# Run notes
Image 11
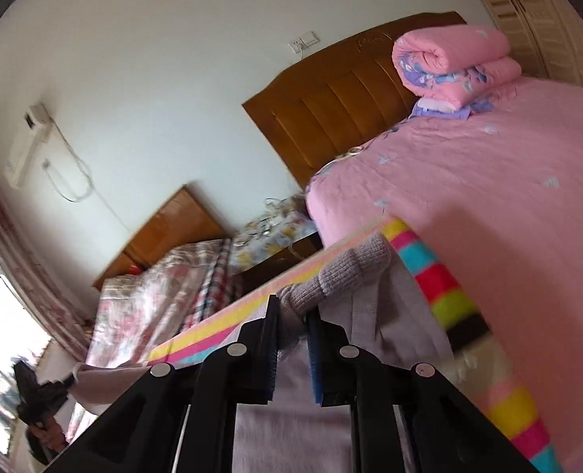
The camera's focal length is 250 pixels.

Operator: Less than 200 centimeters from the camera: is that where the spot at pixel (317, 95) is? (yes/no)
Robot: Yes.
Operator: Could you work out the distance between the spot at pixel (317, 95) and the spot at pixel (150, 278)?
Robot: 159 centimeters.
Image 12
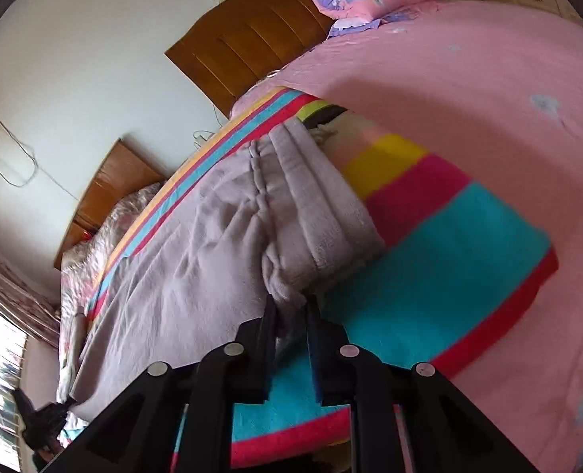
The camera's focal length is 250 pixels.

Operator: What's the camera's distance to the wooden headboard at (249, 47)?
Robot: 109 centimeters.
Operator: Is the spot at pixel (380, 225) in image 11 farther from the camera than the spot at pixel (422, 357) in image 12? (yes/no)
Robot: Yes.
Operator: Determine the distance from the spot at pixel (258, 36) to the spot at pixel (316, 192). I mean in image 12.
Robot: 146 centimeters.
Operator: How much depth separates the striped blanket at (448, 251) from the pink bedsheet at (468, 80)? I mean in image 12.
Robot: 18 centimeters.
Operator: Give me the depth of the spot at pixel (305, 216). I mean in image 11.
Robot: 130 centimeters.
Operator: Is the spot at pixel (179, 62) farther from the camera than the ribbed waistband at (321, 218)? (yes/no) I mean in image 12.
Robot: Yes.
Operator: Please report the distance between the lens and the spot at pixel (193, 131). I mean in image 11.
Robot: 137 centimeters.
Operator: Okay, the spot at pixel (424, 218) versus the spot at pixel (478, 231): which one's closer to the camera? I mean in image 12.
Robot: The spot at pixel (478, 231).
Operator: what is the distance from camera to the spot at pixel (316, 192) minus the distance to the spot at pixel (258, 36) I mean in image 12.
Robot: -89 centimeters.
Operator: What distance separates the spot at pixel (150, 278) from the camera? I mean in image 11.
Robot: 149 centimeters.
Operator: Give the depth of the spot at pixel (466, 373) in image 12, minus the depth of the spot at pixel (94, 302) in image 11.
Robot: -184 centimeters.
